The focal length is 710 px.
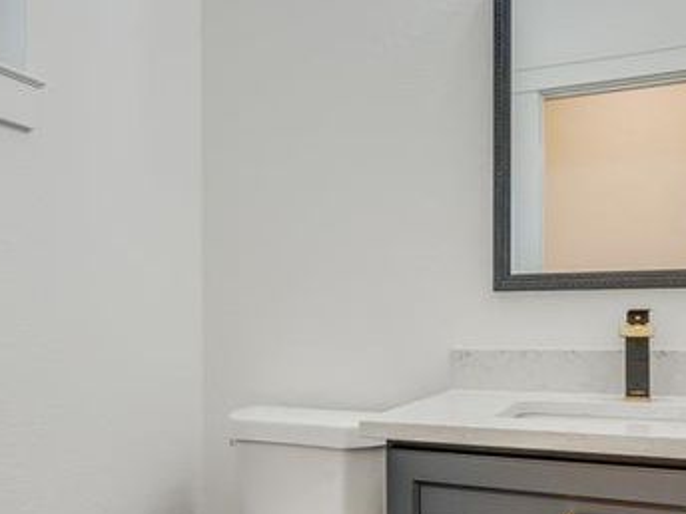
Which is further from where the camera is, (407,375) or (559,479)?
(407,375)

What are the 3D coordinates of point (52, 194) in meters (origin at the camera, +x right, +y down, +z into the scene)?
(-0.65, -0.13, 1.58)

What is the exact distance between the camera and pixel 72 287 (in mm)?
1603

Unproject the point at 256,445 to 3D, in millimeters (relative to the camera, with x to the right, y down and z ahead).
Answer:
(-214, 466, 1672)

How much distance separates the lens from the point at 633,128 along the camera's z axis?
1652 millimetres

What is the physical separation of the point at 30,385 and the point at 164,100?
88 cm

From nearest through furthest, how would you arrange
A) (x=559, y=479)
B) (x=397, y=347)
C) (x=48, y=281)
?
(x=559, y=479) < (x=48, y=281) < (x=397, y=347)

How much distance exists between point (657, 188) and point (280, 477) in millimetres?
1086

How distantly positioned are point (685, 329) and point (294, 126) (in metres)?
1.12

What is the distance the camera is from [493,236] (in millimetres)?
1736

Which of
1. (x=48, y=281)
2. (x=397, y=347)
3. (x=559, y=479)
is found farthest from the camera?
(x=397, y=347)

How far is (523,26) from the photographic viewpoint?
1768 millimetres

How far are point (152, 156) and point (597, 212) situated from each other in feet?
3.72

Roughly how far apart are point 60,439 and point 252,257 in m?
0.73

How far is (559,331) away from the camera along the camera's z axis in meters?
1.67

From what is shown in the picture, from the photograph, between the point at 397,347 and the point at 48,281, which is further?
the point at 397,347

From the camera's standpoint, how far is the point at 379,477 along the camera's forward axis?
1.65m

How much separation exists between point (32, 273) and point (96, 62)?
556 mm

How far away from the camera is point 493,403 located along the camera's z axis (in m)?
1.53

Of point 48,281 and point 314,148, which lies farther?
point 314,148

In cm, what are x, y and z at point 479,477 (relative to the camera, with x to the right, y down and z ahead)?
(23, 38, 116)

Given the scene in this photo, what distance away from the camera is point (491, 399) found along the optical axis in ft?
5.19

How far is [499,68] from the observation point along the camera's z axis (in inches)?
69.5
